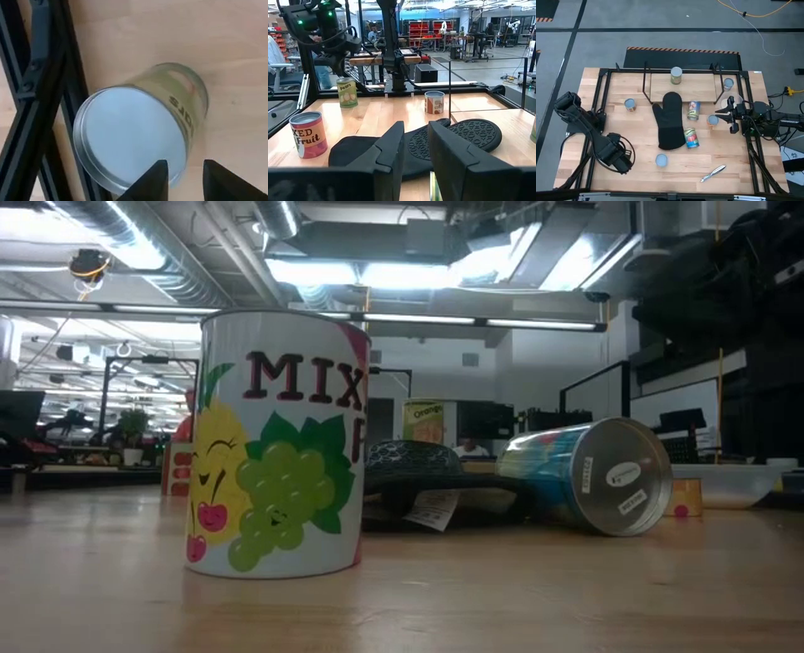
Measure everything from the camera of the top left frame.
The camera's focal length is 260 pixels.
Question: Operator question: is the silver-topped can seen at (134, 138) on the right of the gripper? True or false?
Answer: False.

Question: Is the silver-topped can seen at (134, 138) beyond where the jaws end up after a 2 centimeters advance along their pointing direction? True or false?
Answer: True.

